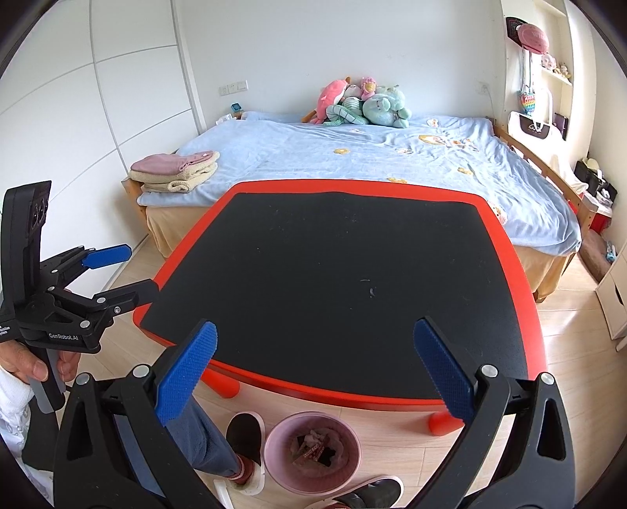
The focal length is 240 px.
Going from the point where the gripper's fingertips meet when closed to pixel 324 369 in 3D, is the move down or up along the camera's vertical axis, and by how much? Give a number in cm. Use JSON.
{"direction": "down", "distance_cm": 10.8}

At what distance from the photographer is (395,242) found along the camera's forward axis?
16.96 inches

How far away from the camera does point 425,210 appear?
1.615ft

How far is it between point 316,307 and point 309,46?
1.69m

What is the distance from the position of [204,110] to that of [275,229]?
1.88 m

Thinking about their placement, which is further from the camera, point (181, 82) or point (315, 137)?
point (181, 82)

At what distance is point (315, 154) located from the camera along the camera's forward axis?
0.97 m

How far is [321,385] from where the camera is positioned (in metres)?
0.26

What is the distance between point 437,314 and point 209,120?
86.01 inches

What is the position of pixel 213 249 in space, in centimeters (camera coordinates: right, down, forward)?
(-21.0, -0.9, 47.8)

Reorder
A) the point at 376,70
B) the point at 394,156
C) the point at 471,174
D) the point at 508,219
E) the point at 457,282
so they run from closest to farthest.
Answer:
the point at 457,282
the point at 508,219
the point at 471,174
the point at 394,156
the point at 376,70

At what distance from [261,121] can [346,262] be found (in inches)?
52.26

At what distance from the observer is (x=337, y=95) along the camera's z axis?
1255mm

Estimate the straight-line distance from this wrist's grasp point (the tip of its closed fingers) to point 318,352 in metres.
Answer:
0.19

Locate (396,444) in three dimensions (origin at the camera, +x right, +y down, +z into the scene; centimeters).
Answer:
(23.9, 54.8, 50.2)

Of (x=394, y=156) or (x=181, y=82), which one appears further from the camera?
(x=181, y=82)

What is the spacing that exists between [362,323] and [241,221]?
0.37 meters

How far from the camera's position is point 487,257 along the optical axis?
370mm

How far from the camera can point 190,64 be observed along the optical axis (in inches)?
52.81

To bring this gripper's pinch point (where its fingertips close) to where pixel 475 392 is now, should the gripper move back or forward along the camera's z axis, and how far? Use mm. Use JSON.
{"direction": "back", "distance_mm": 72}

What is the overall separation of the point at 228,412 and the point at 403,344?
2.136 ft

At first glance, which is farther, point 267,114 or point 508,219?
point 267,114

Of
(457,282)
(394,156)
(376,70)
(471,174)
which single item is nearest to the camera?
(457,282)

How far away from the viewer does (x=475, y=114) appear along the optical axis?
1.18 m

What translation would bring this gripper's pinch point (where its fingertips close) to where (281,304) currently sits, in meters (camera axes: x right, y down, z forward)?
(-0.049, 0.040, 0.231)

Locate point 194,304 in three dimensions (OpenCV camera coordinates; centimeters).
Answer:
(-20.6, 8.8, 37.6)

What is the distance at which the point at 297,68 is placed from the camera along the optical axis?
4.316 feet
